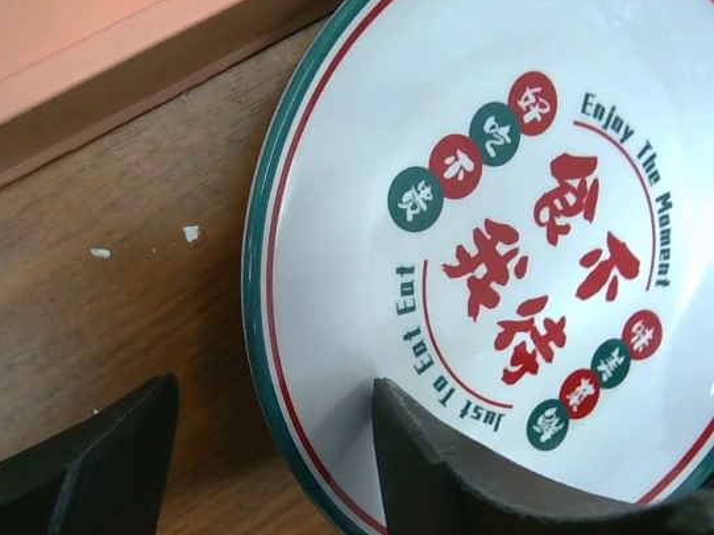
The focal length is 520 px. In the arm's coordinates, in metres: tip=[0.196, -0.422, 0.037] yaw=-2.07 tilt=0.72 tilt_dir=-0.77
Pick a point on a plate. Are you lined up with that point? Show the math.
Plate: pixel (481, 223)
Going straight down, the gripper lands at: (272, 392)
Error right in the picture ≈ 0.063 m
Error up in the picture ≈ 0.049 m
Picture right, in the arm's axes = (cos(yaw), sin(yaw)) = (cos(-2.07), sin(-2.07)) = (-0.479, -0.878)
Picture up, in the arm's axes = (-sin(yaw), cos(yaw)) = (0.878, -0.479)
Move = error right * picture right + error up * picture up = 0.063 * (-0.479, -0.878) + 0.049 * (0.878, -0.479) = (0.013, -0.079) m
Target = tip + move = (0.196, -0.422) + (0.013, -0.079) = (0.209, -0.501) m
Distance to move = sqrt(0.013^2 + (-0.079)^2) = 0.080 m
Lined up (within 0.02 m)? 0.080 >= 0.02, so no
